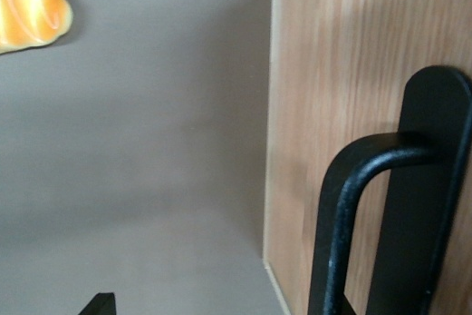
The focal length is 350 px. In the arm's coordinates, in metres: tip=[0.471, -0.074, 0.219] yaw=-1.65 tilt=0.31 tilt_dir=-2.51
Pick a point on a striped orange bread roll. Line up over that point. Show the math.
Striped orange bread roll: at (1, 13)
Going straight down, the gripper lands at: (185, 139)
Error right in the image ≈ -0.130 m
Error up in the image ≈ 0.119 m
Image right, in the arm's axes = (cos(yaw), sin(yaw)) = (cos(-1.65), sin(-1.65)) = (-0.079, -0.997)
Image up, in the arm's axes = (-sin(yaw), cos(yaw)) = (0.997, -0.079)
Move = error right × image right + error up × image up = -0.130 × (-0.079, -0.997) + 0.119 × (0.997, -0.079) = (0.129, 0.120) m
Target = tip + move = (0.471, -0.074) + (0.129, 0.120) = (0.600, 0.046) m
Distance to move = √(0.129² + 0.120²) = 0.176 m
Lined up before the move (within 0.02 m)? 0.176 ≥ 0.02, so no
